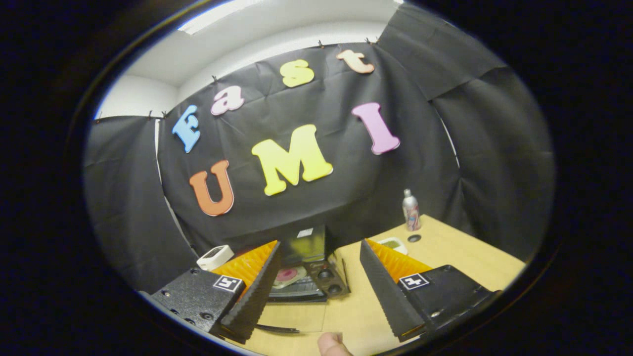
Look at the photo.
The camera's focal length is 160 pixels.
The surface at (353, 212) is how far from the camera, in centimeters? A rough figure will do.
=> 73
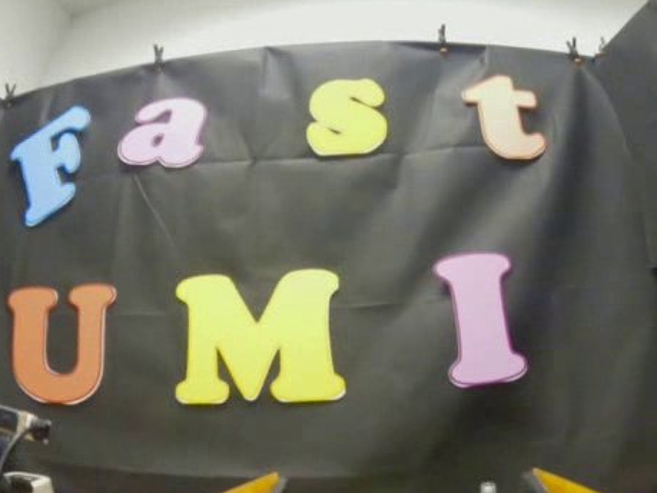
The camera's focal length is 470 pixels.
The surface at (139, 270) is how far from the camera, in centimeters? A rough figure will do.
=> 96
